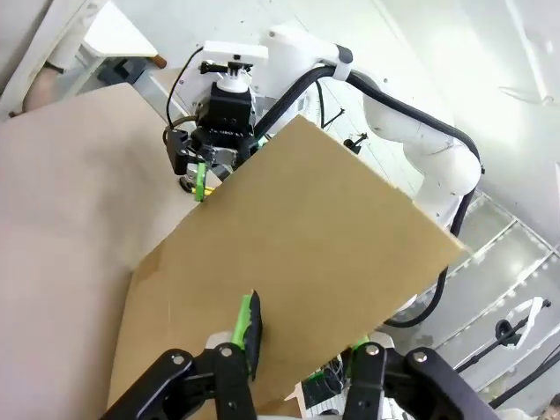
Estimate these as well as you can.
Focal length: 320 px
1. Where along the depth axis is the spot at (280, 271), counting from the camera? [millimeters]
Roughly 163 millimeters from the viewpoint.
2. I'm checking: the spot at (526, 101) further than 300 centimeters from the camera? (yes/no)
No.
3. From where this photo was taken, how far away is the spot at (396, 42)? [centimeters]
It's roughly 277.6 centimeters from the lens.
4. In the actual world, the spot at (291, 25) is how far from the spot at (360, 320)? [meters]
About 3.057 meters apart.
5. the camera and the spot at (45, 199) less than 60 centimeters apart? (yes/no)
Yes.
